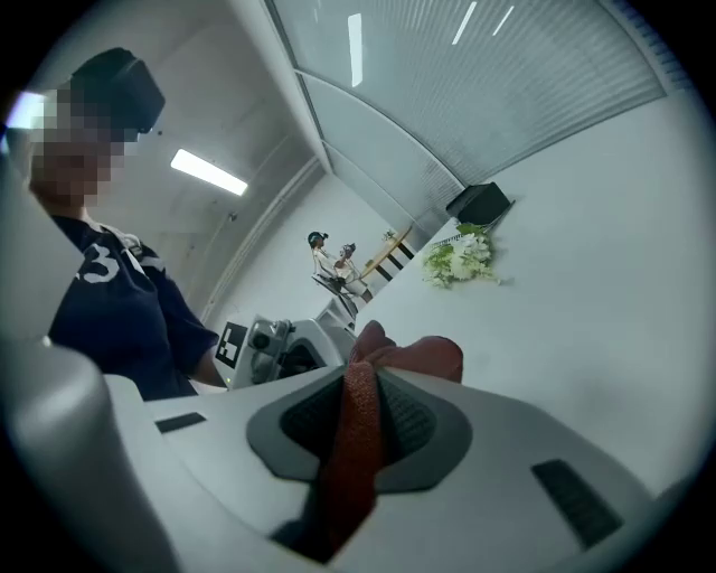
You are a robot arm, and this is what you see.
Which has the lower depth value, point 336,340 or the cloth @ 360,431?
cloth @ 360,431
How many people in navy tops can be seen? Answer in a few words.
Just one.
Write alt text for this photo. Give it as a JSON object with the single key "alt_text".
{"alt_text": "Fisheye view from a gripper at a white table, with a person in a navy top standing at the left and another person seated in the background."}
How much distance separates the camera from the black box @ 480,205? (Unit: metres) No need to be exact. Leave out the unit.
0.37
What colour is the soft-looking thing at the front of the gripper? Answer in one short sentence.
It is a reddish brown.
